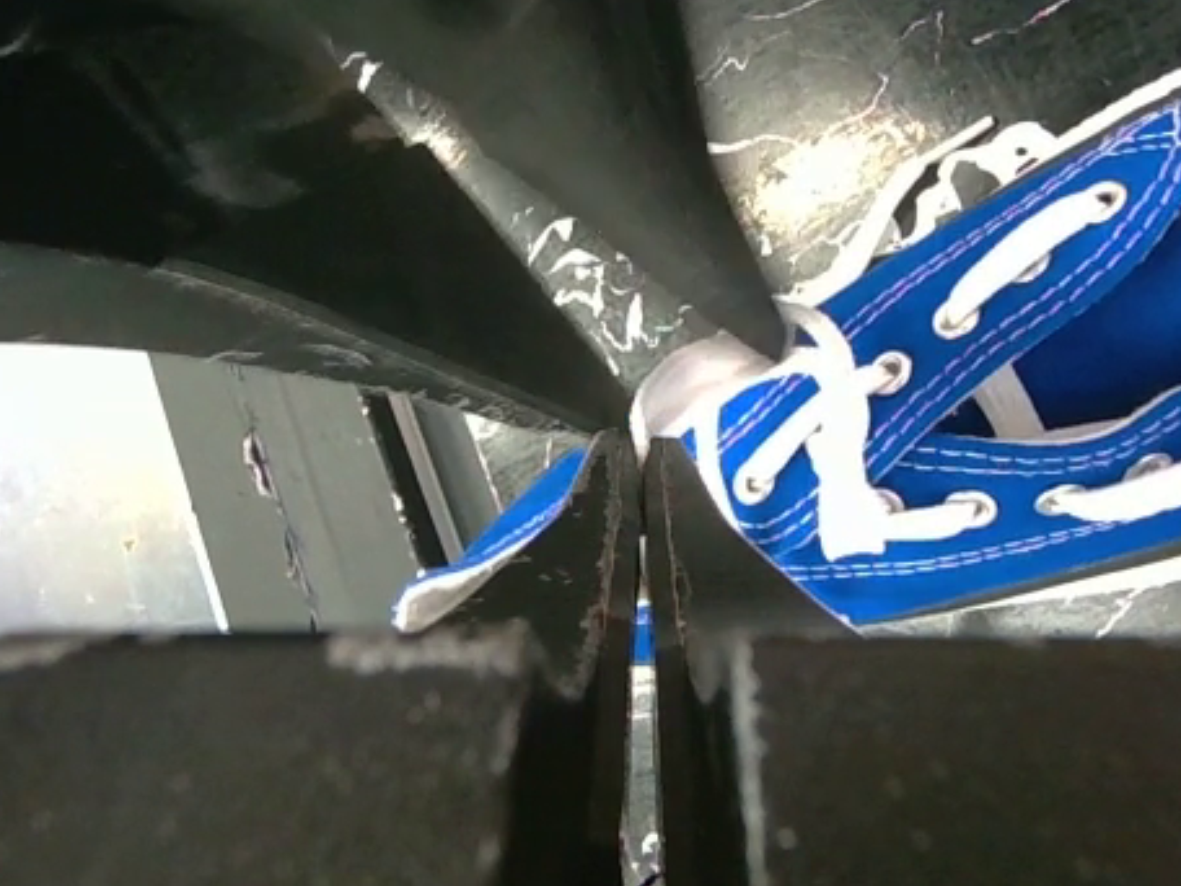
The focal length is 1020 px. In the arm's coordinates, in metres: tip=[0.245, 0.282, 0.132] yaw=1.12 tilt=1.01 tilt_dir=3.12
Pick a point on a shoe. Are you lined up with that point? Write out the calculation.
Shoe: at (1177, 358)
Where the gripper would land if lowered straight down: (807, 426)
Gap right in the picture ≈ 0.062 m
Gap up in the picture ≈ 0.012 m
Picture right, in the arm's axes = (cos(yaw), sin(yaw)) = (cos(1.12), sin(1.12)) = (0.436, 0.900)
Picture up, in the arm's axes = (-sin(yaw), cos(yaw)) = (-0.900, 0.436)
Move = gap right * picture right + gap up * picture up = 0.062 * (0.436, 0.900) + 0.012 * (-0.900, 0.436) = (0.016, 0.061) m
New position = tip + move = (0.245, 0.282) + (0.016, 0.061) = (0.261, 0.343) m
Length of the move = sqrt(0.016^2 + 0.061^2) = 0.063 m
Lined up (within 0.02 m)? 0.063 >= 0.02, so no
